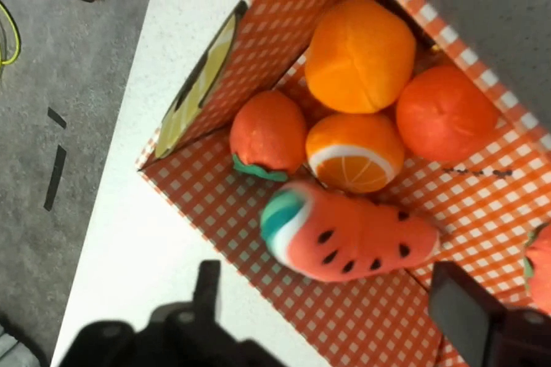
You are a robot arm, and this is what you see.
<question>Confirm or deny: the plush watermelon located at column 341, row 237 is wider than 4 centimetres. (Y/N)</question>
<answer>Y</answer>
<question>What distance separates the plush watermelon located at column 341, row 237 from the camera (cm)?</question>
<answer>It's 26.9 centimetres away.</answer>
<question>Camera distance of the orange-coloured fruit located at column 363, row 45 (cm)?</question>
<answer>Close to 22.3 centimetres.</answer>
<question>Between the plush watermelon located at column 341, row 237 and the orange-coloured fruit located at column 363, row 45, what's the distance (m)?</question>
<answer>I get 0.107 metres.</answer>
